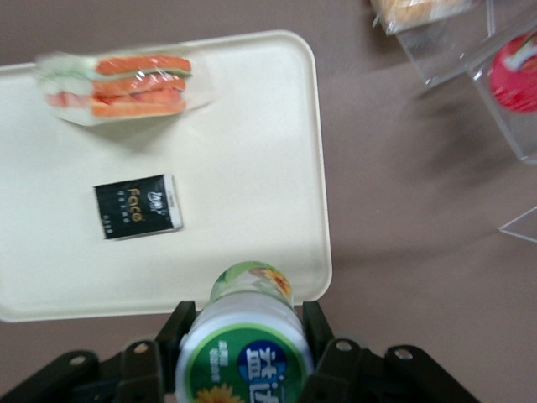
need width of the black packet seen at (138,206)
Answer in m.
around 0.074 m
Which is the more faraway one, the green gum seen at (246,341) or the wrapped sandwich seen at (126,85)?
the wrapped sandwich
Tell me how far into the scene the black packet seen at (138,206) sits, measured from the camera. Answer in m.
around 0.310 m
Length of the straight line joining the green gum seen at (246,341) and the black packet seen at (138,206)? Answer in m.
around 0.232 m
